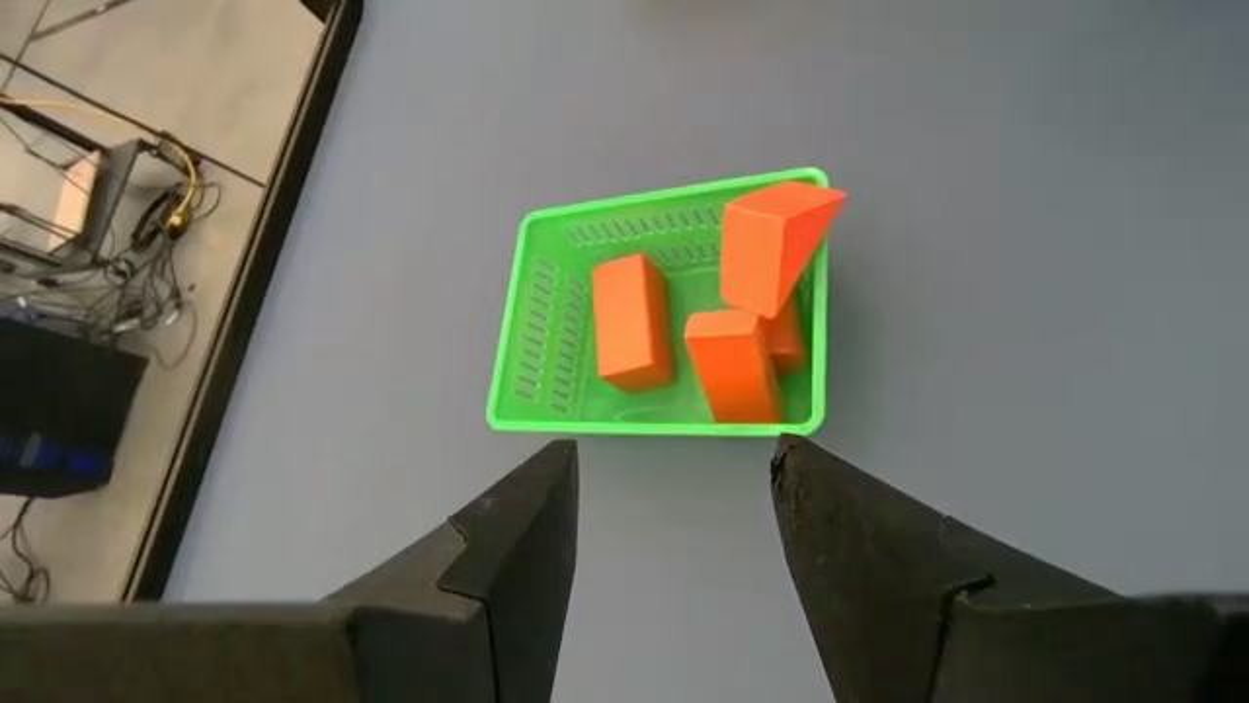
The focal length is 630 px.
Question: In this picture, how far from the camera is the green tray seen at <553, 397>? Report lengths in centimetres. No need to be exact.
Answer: 32cm.

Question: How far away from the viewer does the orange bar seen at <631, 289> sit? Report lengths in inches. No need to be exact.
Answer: 12in.

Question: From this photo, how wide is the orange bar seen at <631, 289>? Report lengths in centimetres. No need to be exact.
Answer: 4cm.

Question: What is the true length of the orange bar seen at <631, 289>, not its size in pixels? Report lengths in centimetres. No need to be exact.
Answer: 7cm.

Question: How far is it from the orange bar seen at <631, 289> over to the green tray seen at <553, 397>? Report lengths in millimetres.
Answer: 67mm.

